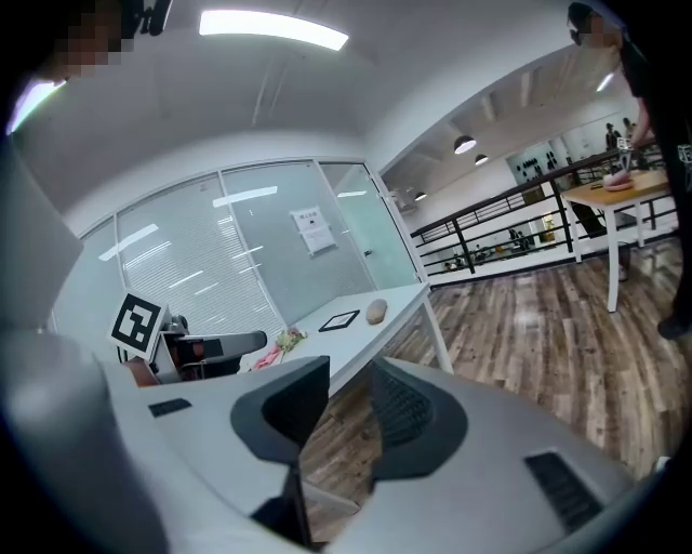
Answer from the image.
point (x=292, y=324) depth estimate (metres): 1.36
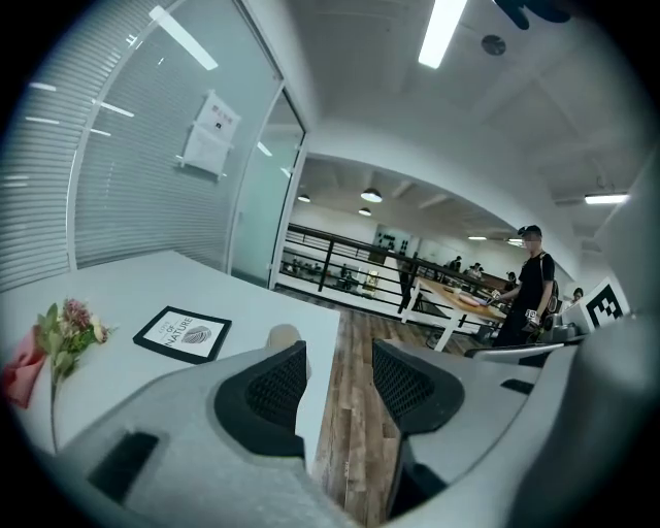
point (x=221, y=228) depth estimate (metres): 1.06
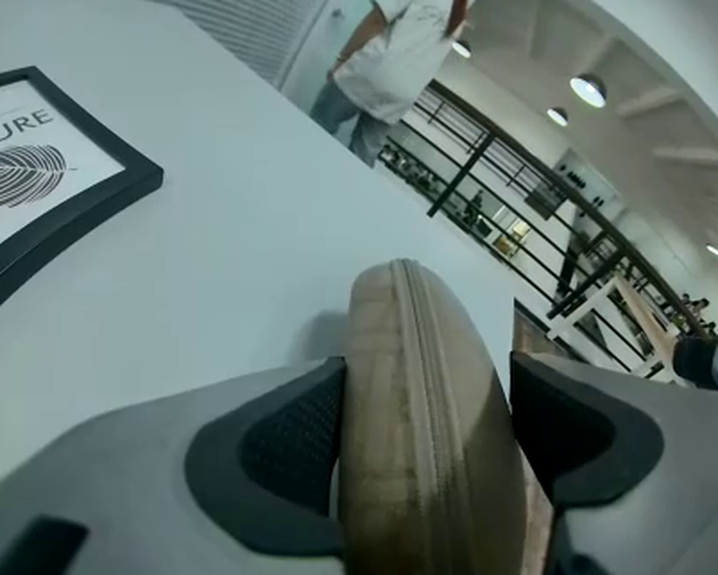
point (x=550, y=348) depth estimate (metres): 1.77
